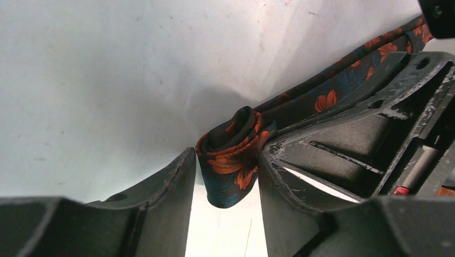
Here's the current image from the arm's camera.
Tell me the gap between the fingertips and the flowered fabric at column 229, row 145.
Something like 0.6 inches.
